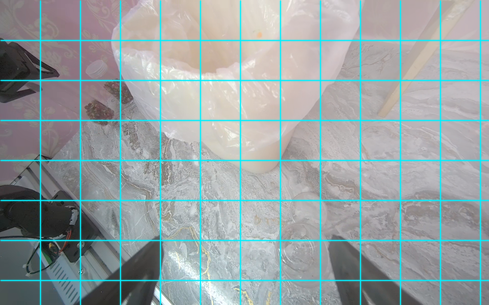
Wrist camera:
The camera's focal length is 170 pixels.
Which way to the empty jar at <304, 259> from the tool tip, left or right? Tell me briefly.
Hmm, right.
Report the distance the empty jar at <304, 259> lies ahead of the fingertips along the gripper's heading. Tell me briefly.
Close to 0.121 metres.
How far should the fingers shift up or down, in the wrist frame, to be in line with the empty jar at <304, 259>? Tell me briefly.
0.198 metres down in the wrist view.
